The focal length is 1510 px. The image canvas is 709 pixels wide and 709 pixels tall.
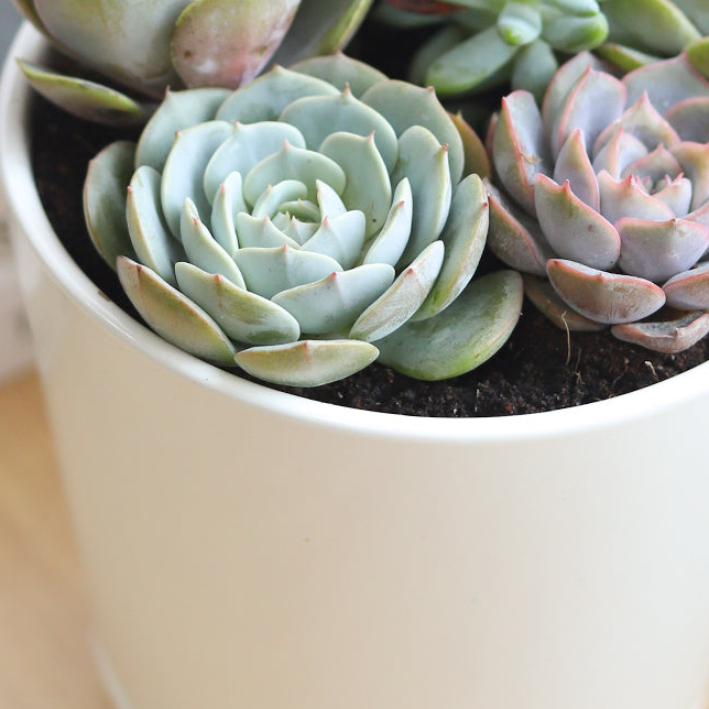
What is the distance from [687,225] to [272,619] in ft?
0.52

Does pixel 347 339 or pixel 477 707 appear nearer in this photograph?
pixel 347 339

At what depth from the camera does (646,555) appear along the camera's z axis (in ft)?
1.36

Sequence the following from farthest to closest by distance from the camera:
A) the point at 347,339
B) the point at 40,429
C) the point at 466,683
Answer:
the point at 40,429 → the point at 466,683 → the point at 347,339

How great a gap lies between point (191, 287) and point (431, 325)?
7 centimetres

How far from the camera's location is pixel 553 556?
0.40 meters

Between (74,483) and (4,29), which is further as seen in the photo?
(4,29)

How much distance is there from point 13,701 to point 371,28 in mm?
302

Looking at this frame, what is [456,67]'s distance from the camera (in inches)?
16.8

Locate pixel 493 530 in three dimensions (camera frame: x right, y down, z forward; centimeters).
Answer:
(4, 4, 38)

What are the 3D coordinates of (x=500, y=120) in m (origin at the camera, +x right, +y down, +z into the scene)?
(0.04, -0.06, 0.40)

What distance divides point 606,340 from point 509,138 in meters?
0.06

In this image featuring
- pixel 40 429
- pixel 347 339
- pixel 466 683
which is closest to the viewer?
pixel 347 339

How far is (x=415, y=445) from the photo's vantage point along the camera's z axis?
0.36 meters

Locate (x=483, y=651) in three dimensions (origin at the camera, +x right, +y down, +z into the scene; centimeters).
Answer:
(4, 8, 42)

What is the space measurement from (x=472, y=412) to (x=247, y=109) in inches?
3.9

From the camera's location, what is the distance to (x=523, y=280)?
1.34 ft

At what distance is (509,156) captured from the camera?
0.40 metres

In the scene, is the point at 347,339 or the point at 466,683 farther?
the point at 466,683

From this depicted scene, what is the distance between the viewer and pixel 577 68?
42 centimetres

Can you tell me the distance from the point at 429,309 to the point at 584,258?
4cm

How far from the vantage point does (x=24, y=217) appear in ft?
1.35

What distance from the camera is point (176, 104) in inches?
15.5
